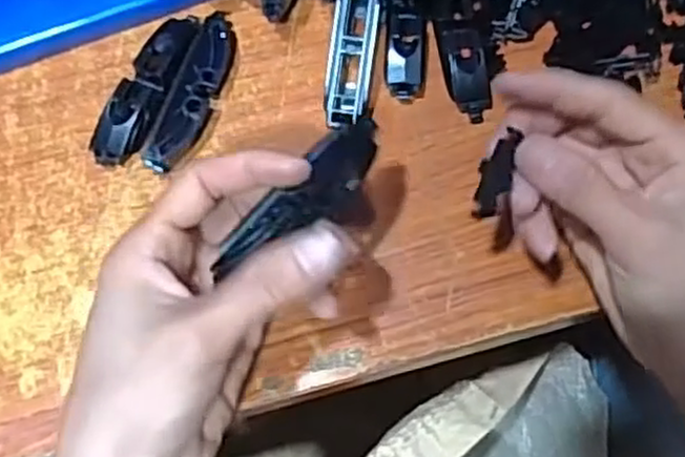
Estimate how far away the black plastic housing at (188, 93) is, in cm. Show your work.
Opposite edges: (229, 19), (156, 173)
Real size ≈ 7.8 cm
Size in the image = √((229 - 156)² + (173 - 19)²) = 170 px
Focal length ≈ 770 px
Depth = focal length · real size / size in the image = 770 · 7.8 / 170 = 35.3 cm
